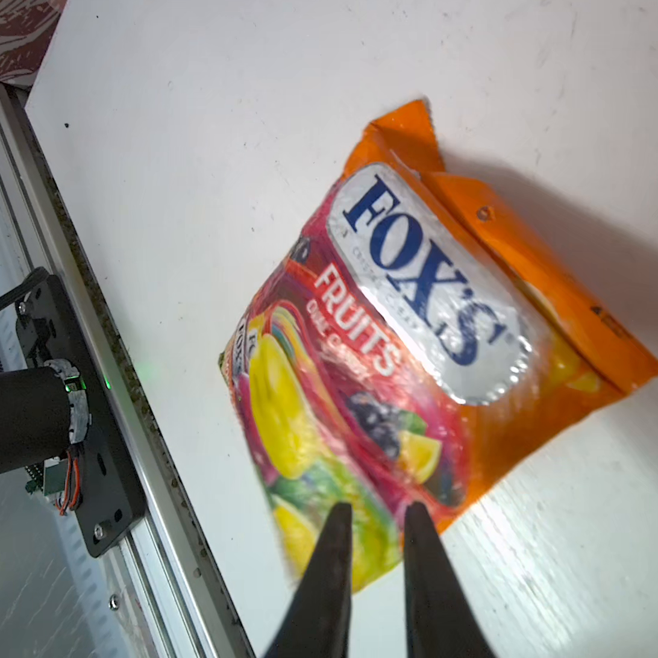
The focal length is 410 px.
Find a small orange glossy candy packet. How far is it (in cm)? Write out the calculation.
Position in the image: (421, 347)
Edge pixels: (304, 228), (490, 486)
Span in pixels = √((490 − 304)² + (486 − 228)²) = 318 px
Physical span ≈ 10.1 cm
Distance = focal length × physical span / span in pixels = 410 × 10.1 / 318 = 13.0 cm
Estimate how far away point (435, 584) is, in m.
0.07
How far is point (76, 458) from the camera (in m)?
0.29
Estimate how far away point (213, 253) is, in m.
0.24
